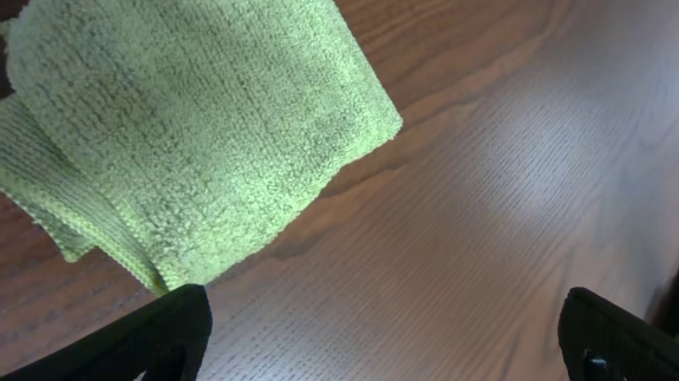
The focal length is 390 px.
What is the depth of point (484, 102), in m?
0.316
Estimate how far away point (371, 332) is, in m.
0.239
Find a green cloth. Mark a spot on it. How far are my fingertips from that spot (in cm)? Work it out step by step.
Where the fingertips would meet: at (377, 305), depth ≈ 9.5 cm
Green cloth: at (197, 103), depth ≈ 15.9 cm
Forward = object depth − fingertip depth = 15.9 − 9.5 = 6.4 cm
Right of the fingertips ≈ -7.5 cm
Down from the fingertips ≈ -6.1 cm
Distance = √(forward² + right² + down²) = √(6.4² + (-7.5)² + (-6.1)²) = 11.6 cm
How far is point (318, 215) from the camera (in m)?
0.224
